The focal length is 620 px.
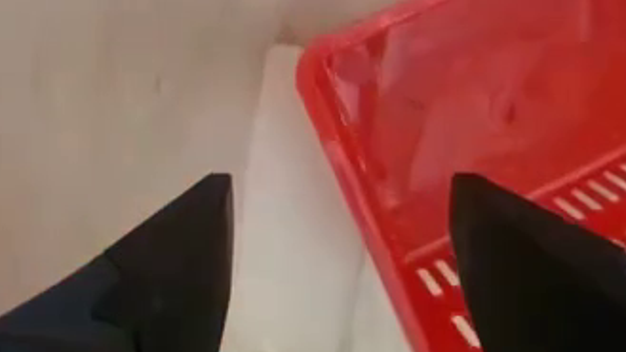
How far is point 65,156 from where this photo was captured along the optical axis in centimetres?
18.5

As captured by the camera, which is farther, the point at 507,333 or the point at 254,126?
the point at 254,126

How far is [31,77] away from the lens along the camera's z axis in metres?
0.175

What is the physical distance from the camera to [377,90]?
203 mm

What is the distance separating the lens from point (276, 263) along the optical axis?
21.5 cm

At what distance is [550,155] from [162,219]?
0.575 ft

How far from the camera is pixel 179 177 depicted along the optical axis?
196 mm

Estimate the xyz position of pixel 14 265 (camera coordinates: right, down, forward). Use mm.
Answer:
(-94, 28, 191)

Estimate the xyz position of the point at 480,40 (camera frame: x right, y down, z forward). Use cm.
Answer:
(5.6, -4.6, 20.6)

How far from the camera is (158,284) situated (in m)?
0.071

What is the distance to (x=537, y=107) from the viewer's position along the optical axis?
8.64 inches

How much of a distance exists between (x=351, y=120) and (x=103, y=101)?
3.13 inches

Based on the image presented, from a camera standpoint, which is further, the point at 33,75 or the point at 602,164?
the point at 602,164

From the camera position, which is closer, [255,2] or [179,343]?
[179,343]

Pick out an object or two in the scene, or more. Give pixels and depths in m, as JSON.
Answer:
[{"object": "red basket", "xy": [607, 75], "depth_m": 0.222}]

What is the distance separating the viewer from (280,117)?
199mm

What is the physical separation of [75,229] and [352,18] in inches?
4.39

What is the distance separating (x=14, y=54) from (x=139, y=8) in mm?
39
